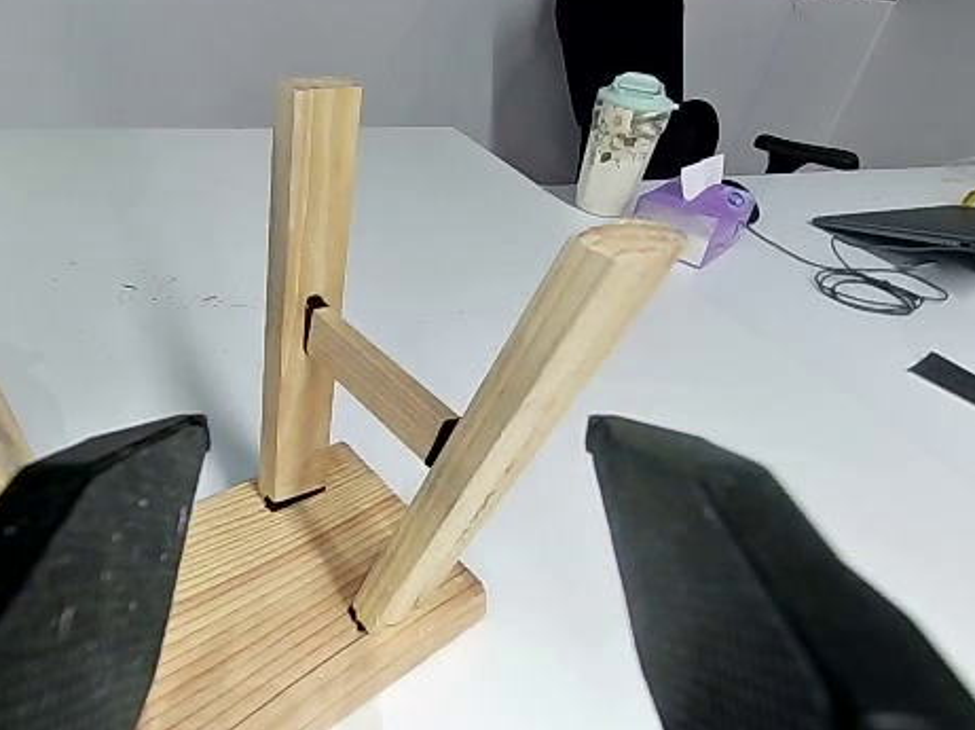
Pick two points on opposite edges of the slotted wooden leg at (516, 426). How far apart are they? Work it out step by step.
Physical size ≈ 2.2 cm
Opposite edges: (473, 395), (540, 444)
Size in pixels = √((540 − 473)² + (444 − 395)²) = 83 px
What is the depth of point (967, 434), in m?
0.495
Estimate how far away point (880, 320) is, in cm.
63.3
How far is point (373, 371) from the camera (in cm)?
22.3
